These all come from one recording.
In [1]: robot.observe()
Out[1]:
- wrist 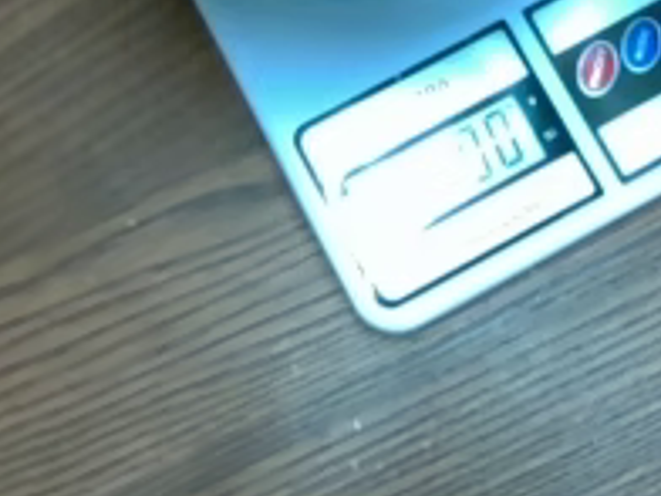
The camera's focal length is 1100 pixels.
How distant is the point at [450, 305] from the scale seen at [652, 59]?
Somewhere around 8.8 cm.
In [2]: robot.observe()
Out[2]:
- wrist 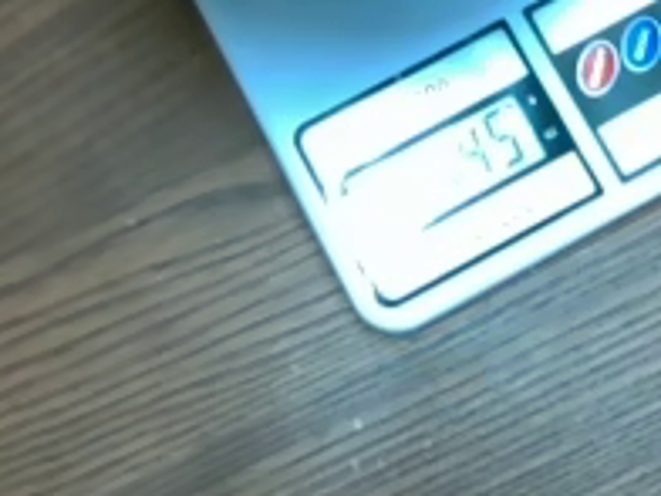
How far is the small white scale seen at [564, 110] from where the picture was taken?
Somewhere near 29.8 cm.
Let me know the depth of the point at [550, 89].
I'd estimate 29.9 cm.
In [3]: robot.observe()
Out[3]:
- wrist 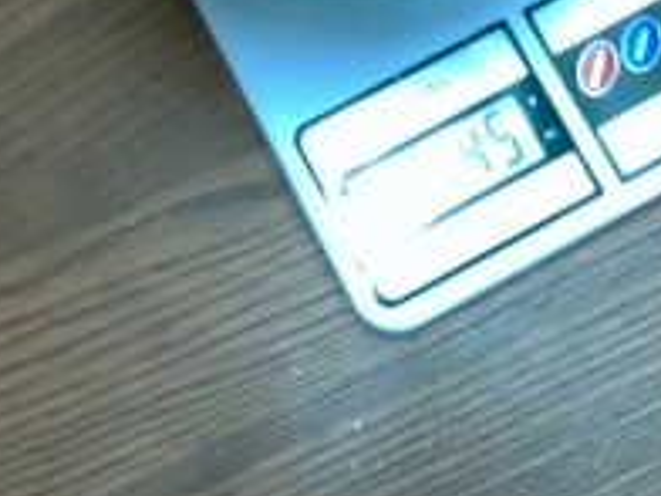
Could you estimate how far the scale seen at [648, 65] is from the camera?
It's roughly 29.7 cm from the lens.
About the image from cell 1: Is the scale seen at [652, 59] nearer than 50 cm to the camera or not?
Yes.
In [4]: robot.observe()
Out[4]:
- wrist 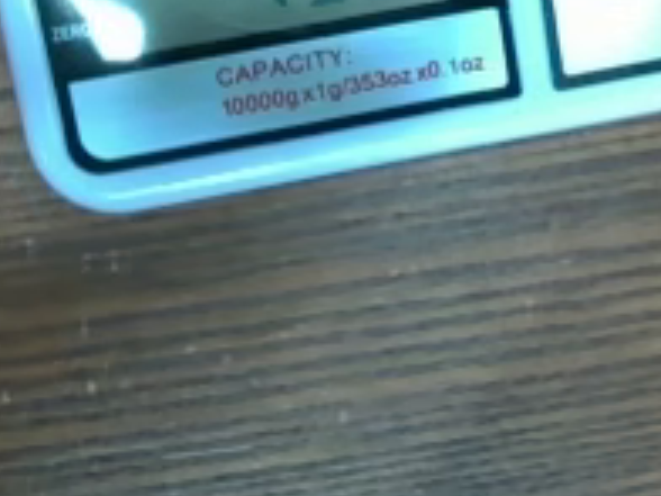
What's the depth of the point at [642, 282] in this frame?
The point at [642, 282] sits about 18.7 cm away.
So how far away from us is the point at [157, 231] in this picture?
Approximately 17.9 cm.
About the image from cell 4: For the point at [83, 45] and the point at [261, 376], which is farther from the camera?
The farther one is the point at [261, 376].
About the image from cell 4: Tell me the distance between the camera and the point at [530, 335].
18.7 cm or so.
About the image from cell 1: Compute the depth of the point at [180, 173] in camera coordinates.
Its depth is about 32.6 cm.
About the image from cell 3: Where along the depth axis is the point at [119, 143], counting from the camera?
The camera is 33.0 cm from the point at [119, 143].
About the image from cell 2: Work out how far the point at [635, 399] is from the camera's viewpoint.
29.9 cm.
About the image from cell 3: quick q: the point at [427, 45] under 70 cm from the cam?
Yes.
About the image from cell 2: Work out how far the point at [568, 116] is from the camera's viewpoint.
That's 29.8 cm.
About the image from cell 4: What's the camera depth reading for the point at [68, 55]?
Roughly 15.8 cm.
